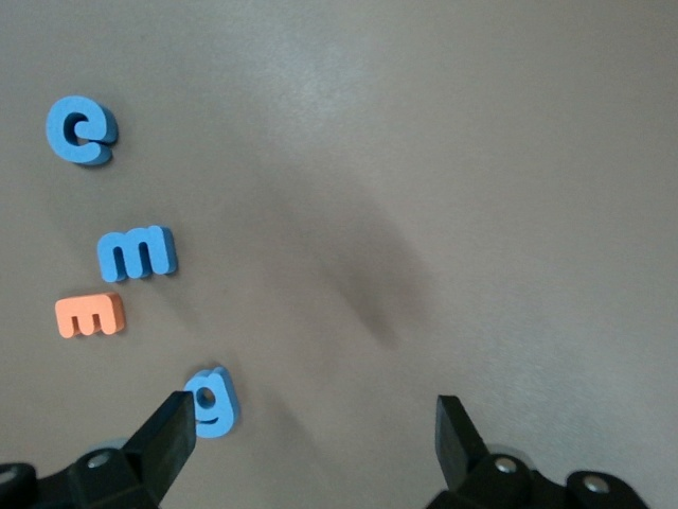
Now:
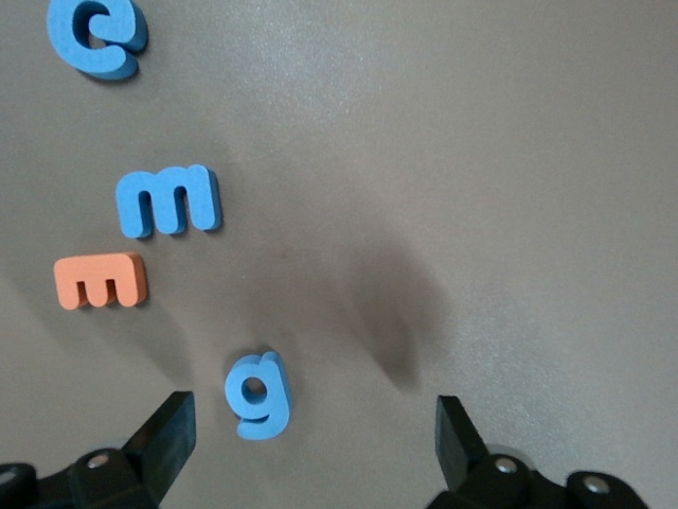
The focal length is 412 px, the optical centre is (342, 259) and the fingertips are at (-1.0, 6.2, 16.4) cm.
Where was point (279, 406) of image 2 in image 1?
[225, 410]
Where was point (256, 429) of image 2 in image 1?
[209, 429]
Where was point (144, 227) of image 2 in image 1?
[118, 274]
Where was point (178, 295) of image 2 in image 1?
[147, 324]
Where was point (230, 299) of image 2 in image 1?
[186, 326]
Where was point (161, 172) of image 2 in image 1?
[129, 232]
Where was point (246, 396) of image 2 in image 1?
[200, 402]
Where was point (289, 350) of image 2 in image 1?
[233, 365]
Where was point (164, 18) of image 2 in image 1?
[131, 117]
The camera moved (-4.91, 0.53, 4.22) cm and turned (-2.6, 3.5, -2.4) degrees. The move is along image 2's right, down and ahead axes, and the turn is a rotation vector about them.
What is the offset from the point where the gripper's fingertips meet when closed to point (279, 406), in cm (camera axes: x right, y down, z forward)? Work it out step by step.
In image 1: (225, 410)
Lens distortion: small
Without the rotation = (225, 410) rotated by (2.6, -3.5, 2.4) degrees = (193, 386)
Disparity in x = 193 - 279 = -86 px
Pixels from centre = 193 - 342 = -149 px
Depth = (focal length * move right - pixels from centre * move ahead) / disparity = (412 * (-4.91) - (-149) * 4.22) / (-86) = (-2022.92 - (-628.78)) / (-86) = -1394.14 / (-86) = 16.2 cm
Right of the camera = (x - centre x) * depth / focal length = (279 - 342) * 16.2 / 412 = -2.5 cm
Down from the camera = (y - centre y) * depth / focal length = (406 - 259) * 16.2 / 412 = 5.8 cm
Offset = (right, down, depth) - fingertips = (-2.5, 5.8, 16.2) - (-1.0, 6.2, 16.4) = (-1.5, -0.4, -0.2) cm
Would the fingertips close on that exact spot? yes
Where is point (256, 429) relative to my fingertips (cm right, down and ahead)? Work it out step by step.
In image 1: (209, 429)
Lens distortion: small
Without the rotation = (209, 429) rotated by (2.6, -3.5, 2.4) degrees = (176, 405)
Disparity in x = 176 - 256 = -80 px
Pixels from centre = 176 - 342 = -166 px
Depth = (focal length * move right - pixels from centre * move ahead) / disparity = (412 * (-4.91) - (-166) * 4.22) / (-80) = (-2022.92 - (-700.52)) / (-80) = -1322.4 / (-80) = 16.5 cm
Right of the camera = (x - centre x) * depth / focal length = (256 - 342) * 16.5 / 412 = -3.4 cm
Down from the camera = (y - centre y) * depth / focal length = (429 - 259) * 16.5 / 412 = 6.8 cm
Offset = (right, down, depth) - fingertips = (-3.4, 6.8, 16.5) - (-1.0, 6.2, 16.4) = (-2.4, 0.6, 0.1) cm
Would the fingertips close on that exact spot? maybe
